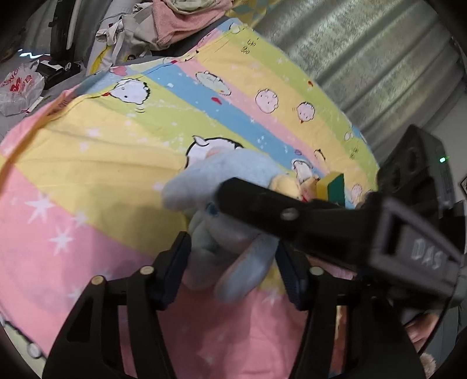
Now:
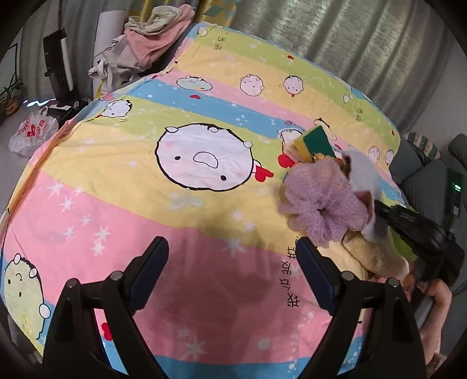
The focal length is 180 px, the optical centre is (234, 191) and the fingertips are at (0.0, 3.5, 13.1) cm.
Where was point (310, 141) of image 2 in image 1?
[331, 189]
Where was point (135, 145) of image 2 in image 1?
[160, 155]
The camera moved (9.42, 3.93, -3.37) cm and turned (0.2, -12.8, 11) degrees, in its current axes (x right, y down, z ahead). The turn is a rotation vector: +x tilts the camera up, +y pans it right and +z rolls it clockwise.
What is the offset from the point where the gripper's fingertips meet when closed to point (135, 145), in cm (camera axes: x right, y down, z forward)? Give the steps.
In image 1: (160, 155)
Lens distortion: too large to triangulate
Estimated depth ≈ 21.5 cm
Right of the camera ≈ -13.6 cm
Down from the camera ≈ -6.3 cm
From the fingertips = (right, down, depth) − fingertips = (-13.6, -6.3, 21.5) − (0.0, 3.5, 13.1) = (-13.6, -9.8, 8.4) cm
Between the fingers? no
